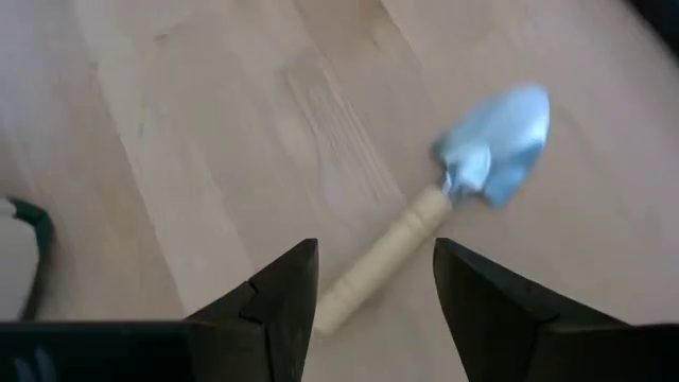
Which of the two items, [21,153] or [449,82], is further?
[21,153]

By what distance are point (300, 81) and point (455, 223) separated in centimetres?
12.7

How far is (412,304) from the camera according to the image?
0.594ft

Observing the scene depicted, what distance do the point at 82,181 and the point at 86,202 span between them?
15 mm

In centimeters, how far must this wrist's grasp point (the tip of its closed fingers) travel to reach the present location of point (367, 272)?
7.5

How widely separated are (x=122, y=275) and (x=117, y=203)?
0.152 feet

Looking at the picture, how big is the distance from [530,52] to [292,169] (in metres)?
0.153

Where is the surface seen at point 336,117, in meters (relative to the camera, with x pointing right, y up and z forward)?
(-0.003, 0.047, 0.207)

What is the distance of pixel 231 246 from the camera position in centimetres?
20.3

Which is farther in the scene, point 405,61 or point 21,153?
point 21,153

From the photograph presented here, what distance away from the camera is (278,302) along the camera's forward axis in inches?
2.59

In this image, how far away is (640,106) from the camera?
0.180 m

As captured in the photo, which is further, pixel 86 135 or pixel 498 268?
pixel 86 135

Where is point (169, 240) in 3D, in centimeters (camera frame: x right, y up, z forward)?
(-10.6, -2.8, 20.9)

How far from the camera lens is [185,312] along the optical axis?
200 mm

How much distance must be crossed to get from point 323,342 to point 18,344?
0.165 metres

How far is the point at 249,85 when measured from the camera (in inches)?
8.67

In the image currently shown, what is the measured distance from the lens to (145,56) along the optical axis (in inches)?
9.33

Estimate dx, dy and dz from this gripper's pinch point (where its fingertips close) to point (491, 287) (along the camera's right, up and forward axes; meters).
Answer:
(0.020, 0.000, -0.039)

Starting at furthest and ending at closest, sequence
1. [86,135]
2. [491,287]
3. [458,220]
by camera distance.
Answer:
[86,135] → [458,220] → [491,287]

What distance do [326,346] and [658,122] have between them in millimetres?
210

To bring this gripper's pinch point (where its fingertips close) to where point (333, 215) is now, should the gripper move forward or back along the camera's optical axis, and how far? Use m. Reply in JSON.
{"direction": "forward", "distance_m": 0.087}

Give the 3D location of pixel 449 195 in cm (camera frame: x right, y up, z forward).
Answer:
(5.8, 0.0, 18.5)

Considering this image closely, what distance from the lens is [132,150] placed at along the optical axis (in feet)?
0.739

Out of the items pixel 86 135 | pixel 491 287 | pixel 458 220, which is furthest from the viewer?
pixel 86 135

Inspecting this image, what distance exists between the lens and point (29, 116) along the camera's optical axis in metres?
0.244

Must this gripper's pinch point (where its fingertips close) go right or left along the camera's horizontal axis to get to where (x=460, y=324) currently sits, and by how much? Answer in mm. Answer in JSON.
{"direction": "right", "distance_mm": 19}
